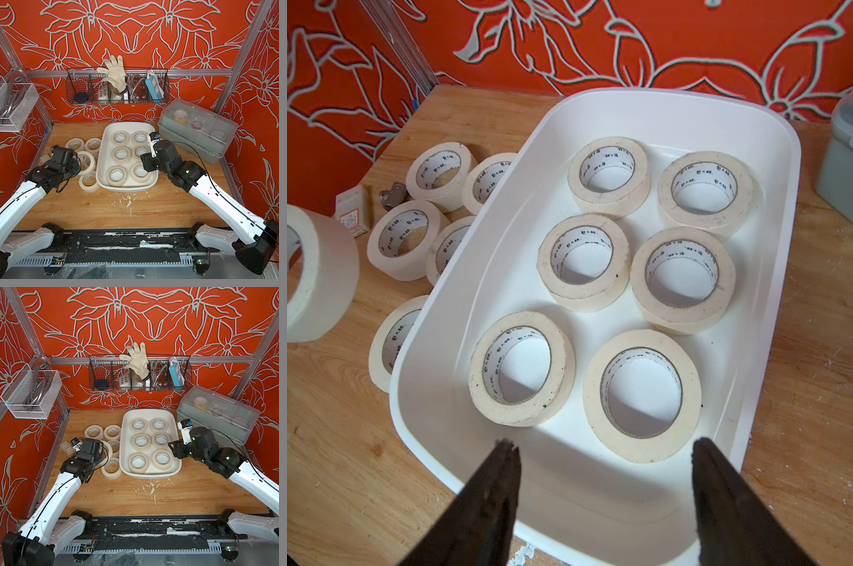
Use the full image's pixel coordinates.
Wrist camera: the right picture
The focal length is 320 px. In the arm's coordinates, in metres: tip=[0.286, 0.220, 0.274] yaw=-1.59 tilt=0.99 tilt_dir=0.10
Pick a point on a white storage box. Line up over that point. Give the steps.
White storage box: pixel (792, 195)
Going straight down, the gripper lands at: (650, 467)
Gap right in the image ≈ 0.160 m
Gap up in the image ≈ 0.218 m
Image right, in the arm's axes = (cos(yaw), sin(yaw)) = (cos(-1.59), sin(-1.59)) = (-0.019, -1.000)
Image up, in the arm's axes = (-sin(yaw), cos(yaw)) = (1.000, -0.019)
Move = gap right × image right + gap up × image up = 0.160 × (-0.019, -1.000) + 0.218 × (1.000, -0.019) = (0.215, -0.164) m
Goal = tip + move = (0.286, 0.220) + (0.215, -0.164) = (0.501, 0.056) m
Distance to move = √(0.215² + (-0.164)²) = 0.270 m
Lined up before the move (within 0.02 m)? 0.270 ≥ 0.02, so no
